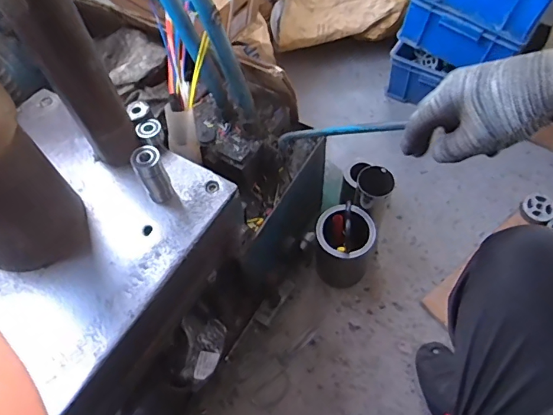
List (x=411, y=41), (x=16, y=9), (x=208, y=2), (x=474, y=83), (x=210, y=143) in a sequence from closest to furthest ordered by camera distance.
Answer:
(x=474, y=83) < (x=16, y=9) < (x=208, y=2) < (x=210, y=143) < (x=411, y=41)

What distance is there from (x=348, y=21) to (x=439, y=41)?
29.2cm

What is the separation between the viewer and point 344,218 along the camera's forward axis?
0.871 meters

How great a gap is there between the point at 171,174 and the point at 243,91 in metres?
0.178

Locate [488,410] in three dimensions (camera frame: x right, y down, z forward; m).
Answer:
(0.256, 0.245, 0.518)

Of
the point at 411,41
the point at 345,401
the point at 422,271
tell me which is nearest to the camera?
the point at 345,401

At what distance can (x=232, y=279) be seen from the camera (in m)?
0.904

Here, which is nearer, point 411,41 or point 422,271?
point 422,271

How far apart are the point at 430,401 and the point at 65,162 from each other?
0.761m

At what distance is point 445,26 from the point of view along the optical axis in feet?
3.454

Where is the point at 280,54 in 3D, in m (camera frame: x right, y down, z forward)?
(0.013, -0.460, 1.335)

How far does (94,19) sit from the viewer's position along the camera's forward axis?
0.914m

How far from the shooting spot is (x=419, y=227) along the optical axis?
1.077 meters

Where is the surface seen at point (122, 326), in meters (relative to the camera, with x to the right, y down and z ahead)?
(-0.181, 0.140, 0.536)

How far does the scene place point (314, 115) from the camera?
1.308m

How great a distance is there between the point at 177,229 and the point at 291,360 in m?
0.471

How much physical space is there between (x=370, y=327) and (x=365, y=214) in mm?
259

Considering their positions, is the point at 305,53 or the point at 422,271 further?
the point at 305,53

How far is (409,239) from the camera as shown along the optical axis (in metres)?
1.063

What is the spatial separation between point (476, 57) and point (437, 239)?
1.514 ft

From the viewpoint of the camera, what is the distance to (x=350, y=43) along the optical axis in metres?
1.428

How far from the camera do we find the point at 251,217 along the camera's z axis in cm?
80.4

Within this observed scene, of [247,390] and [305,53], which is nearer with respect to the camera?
[247,390]
